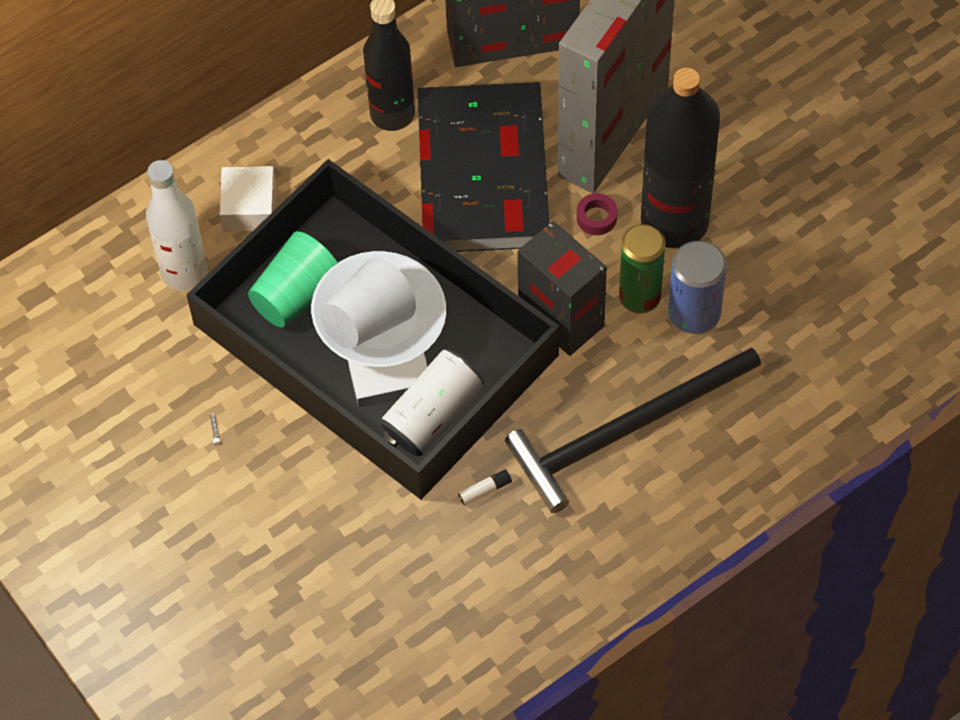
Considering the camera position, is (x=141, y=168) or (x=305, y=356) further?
(x=141, y=168)

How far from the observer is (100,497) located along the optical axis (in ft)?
10.172

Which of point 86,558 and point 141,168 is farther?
point 141,168

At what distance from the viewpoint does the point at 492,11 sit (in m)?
3.302

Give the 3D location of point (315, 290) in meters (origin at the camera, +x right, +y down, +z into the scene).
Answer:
(-0.202, -0.085, 3.148)

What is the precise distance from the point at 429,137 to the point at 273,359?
39.8 cm

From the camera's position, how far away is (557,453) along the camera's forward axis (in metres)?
3.087

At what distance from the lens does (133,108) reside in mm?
3541

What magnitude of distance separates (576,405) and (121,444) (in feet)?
1.835

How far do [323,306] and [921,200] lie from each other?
793 mm

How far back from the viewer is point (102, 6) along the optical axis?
3329 mm

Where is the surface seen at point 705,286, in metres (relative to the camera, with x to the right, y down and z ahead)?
(0.272, -0.089, 3.087)

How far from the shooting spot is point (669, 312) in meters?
3.192

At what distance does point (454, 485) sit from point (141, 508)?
0.379 m

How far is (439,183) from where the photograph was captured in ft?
10.734

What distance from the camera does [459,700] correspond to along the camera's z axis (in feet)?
9.723
